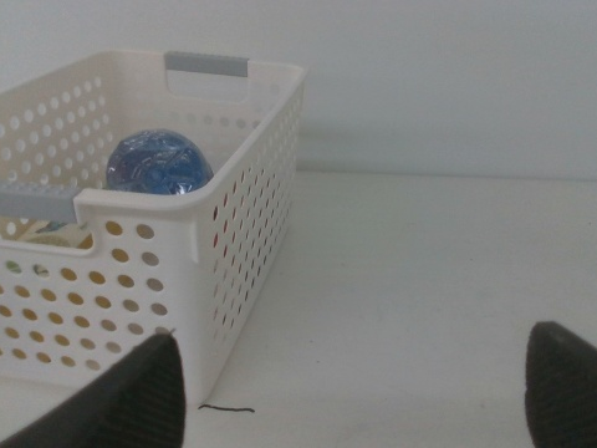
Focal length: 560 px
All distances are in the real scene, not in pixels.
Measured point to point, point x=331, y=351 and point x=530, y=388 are 28.6 cm apart.
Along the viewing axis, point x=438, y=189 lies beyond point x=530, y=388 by 50.1 cm.
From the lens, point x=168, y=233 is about 26.9 cm away.
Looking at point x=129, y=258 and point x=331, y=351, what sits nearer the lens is point x=129, y=258.
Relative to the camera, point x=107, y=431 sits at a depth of 8.7 cm.
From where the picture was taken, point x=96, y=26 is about 57.1 cm away.
